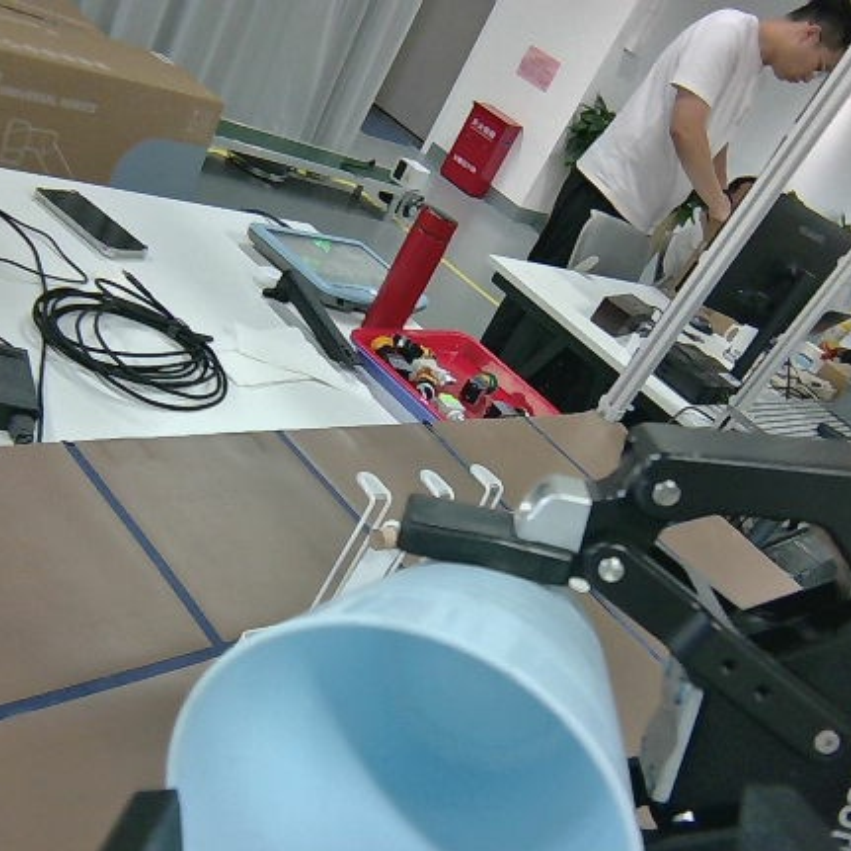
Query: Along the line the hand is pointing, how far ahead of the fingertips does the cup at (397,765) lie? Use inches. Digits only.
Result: 1.9
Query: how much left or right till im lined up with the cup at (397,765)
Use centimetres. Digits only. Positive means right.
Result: -1.3
